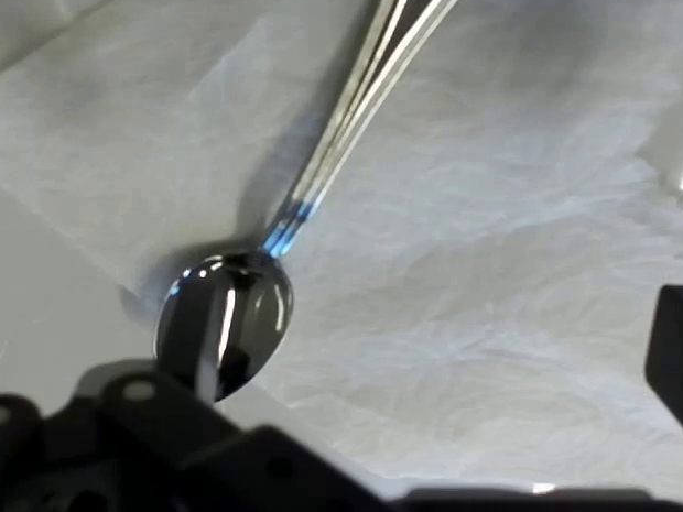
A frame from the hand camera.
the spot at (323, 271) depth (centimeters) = 21.4
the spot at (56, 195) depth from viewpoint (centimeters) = 19.2
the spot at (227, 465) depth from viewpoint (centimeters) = 9.1
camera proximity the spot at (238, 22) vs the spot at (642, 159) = spot at (238, 22)
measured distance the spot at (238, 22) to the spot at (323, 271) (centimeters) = 8.0
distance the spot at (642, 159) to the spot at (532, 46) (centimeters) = 4.1
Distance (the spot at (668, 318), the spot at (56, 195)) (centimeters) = 13.8
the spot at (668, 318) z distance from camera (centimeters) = 15.9
